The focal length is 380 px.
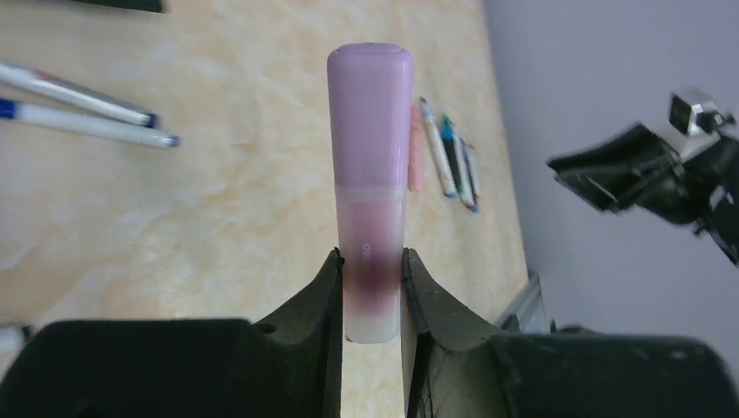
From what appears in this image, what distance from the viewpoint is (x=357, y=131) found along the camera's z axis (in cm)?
10.7

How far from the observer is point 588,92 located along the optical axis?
751 millimetres

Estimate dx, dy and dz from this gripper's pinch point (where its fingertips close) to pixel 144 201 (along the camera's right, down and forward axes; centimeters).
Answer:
(-13.3, -2.4, 6.5)

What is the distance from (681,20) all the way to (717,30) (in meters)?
0.055

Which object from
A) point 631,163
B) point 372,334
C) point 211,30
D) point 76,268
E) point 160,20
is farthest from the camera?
point 631,163

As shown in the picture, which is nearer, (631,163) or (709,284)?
(631,163)

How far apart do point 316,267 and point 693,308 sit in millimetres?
777

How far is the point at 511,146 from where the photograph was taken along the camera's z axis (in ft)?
2.786

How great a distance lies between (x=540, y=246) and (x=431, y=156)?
18.90 inches

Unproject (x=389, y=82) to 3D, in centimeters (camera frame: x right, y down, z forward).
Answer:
(0.4, -3.4, 10.1)

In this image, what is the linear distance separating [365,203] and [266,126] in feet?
0.656

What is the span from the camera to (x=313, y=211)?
0.321 metres

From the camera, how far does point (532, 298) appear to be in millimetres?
800

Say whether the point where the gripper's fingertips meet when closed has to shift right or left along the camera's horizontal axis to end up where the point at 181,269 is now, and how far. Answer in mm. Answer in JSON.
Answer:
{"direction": "left", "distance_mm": 118}

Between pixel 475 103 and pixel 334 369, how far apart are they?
0.649 m

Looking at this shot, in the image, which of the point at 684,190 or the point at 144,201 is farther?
the point at 684,190

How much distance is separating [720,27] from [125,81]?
2.841 ft

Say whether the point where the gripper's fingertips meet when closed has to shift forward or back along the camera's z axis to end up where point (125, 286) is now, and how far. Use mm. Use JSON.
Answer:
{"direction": "forward", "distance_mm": 52}

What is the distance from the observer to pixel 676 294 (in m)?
0.722

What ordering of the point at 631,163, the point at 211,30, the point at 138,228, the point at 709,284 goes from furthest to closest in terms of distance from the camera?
the point at 709,284 > the point at 631,163 > the point at 211,30 > the point at 138,228

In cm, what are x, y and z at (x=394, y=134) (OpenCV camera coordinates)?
(0.5, -2.1, 10.9)

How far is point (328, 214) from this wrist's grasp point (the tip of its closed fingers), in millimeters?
191

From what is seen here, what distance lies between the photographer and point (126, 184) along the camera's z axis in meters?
0.208

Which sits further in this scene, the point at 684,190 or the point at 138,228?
the point at 684,190

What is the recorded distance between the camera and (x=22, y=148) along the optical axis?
0.175 m

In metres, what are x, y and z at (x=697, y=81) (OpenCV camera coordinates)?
(0.566, -0.225, 0.655)

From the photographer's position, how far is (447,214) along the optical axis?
0.525 metres
